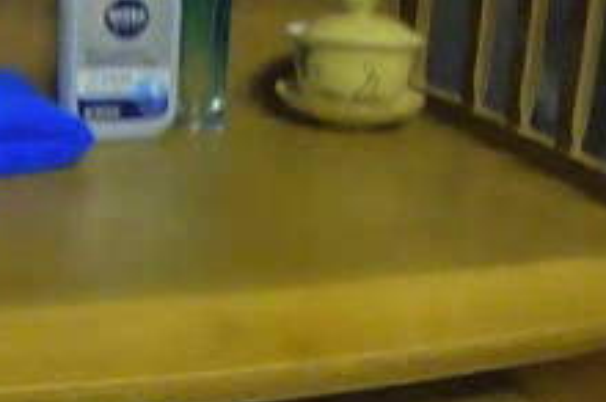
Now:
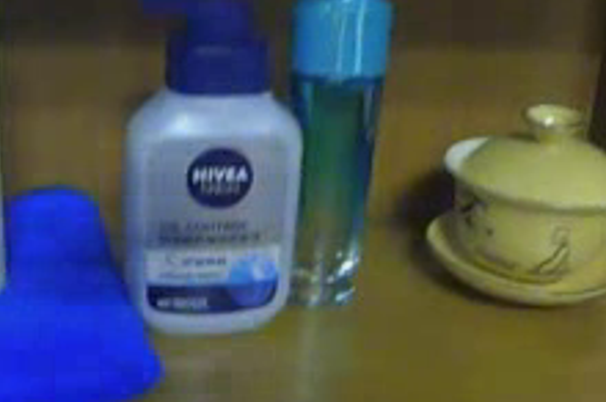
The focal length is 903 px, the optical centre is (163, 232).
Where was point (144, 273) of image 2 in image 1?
[75, 87]
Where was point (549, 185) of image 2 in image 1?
[360, 33]
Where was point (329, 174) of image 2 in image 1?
[199, 27]
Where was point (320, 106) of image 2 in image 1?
out of view
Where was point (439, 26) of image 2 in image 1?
out of view
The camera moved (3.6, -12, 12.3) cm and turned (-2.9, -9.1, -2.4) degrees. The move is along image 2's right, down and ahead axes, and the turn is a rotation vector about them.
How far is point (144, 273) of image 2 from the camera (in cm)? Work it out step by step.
Match in image 1: (75, 87)
Lens distortion: too large to triangulate
Depth by eye ~ 31.5 cm
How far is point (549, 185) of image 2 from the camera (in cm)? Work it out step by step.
Match in image 1: (360, 33)
Lens distortion: too large to triangulate
Depth by eye ~ 32.4 cm
